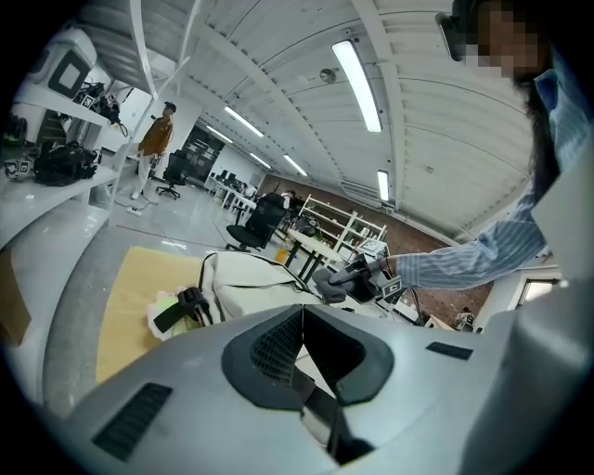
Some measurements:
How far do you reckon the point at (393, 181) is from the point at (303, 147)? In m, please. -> Roughly 2.604 m.
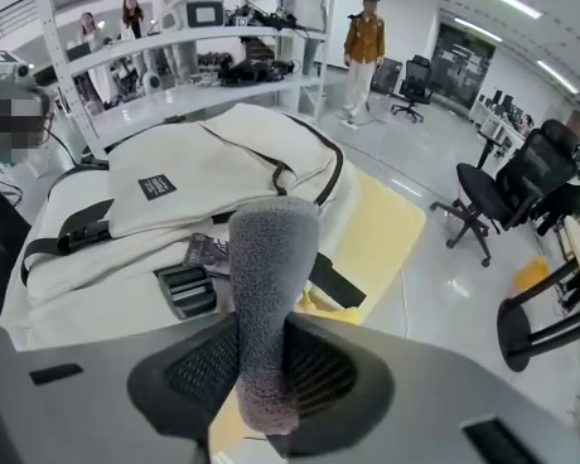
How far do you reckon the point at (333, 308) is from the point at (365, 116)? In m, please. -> Roughly 3.278 m.
